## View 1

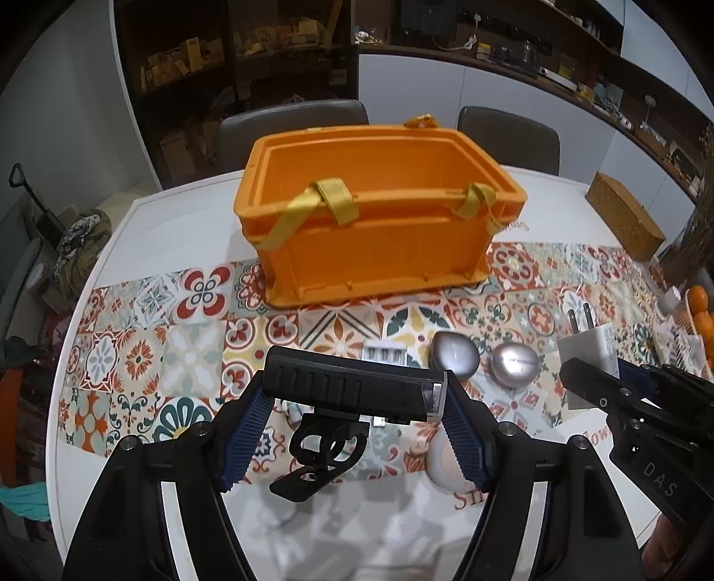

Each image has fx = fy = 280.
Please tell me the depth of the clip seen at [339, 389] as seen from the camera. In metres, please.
0.100 m

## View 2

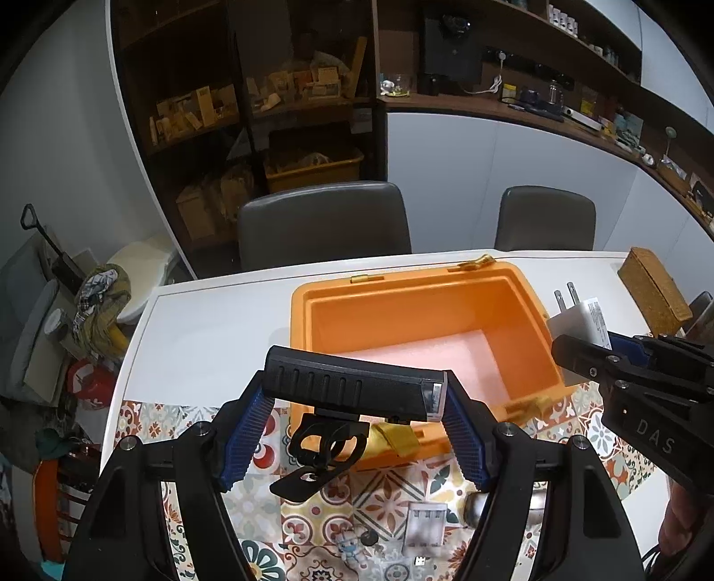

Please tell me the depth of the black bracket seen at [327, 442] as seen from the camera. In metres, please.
0.100 m

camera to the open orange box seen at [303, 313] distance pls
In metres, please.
0.294 m

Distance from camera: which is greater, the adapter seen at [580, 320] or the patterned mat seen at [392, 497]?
The patterned mat

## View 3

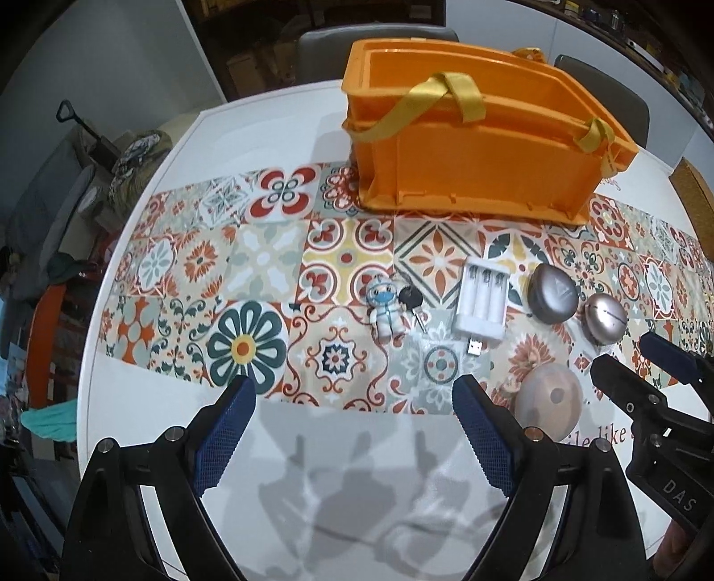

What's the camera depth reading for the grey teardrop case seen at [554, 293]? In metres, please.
0.204 m

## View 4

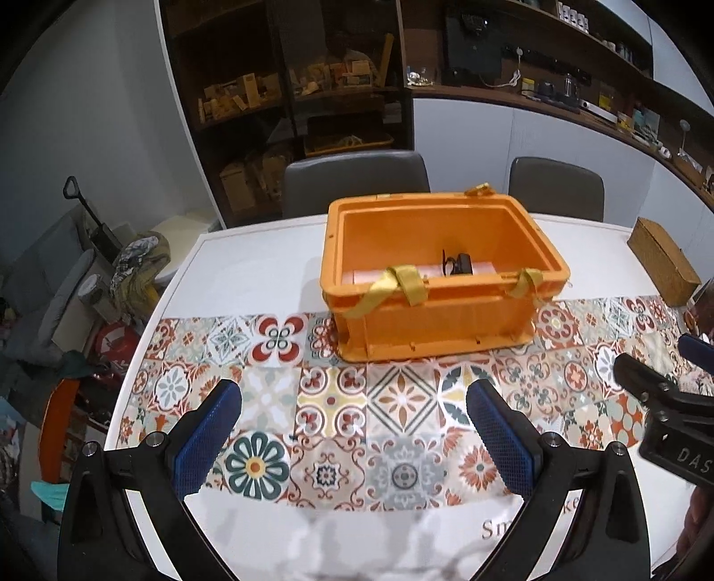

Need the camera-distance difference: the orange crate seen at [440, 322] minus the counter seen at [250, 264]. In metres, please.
-0.227 m

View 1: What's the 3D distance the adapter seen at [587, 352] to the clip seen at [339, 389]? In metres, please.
0.136 m

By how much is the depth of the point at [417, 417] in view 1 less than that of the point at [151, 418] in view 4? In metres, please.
0.235 m

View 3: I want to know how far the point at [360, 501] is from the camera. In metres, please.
0.189 m

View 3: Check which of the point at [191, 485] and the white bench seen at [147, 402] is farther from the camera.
The white bench seen at [147, 402]

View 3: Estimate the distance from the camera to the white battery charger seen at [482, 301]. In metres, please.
0.232 m

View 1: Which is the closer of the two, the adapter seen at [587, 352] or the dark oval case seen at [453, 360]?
The adapter

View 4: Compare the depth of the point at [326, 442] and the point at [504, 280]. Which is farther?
The point at [326, 442]

